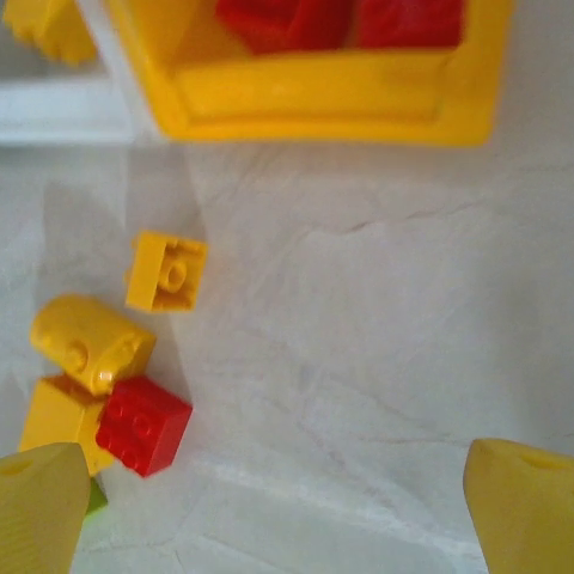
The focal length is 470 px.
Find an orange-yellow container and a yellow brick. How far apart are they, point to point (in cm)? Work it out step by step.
Orange-yellow container: pixel (209, 90), depth ≈ 16.4 cm
Yellow brick: pixel (165, 274), depth ≈ 19.3 cm
Gap in the image plane ≈ 6.7 cm
Depth gap = 19.3 − 16.4 = 2.9 cm
Straight-line distance = √(gap in the image plane² + depth gap²) = √(6.7² + 2.9²) = 7.3 cm
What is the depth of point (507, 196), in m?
0.162
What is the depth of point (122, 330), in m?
0.208
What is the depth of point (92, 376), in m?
0.201
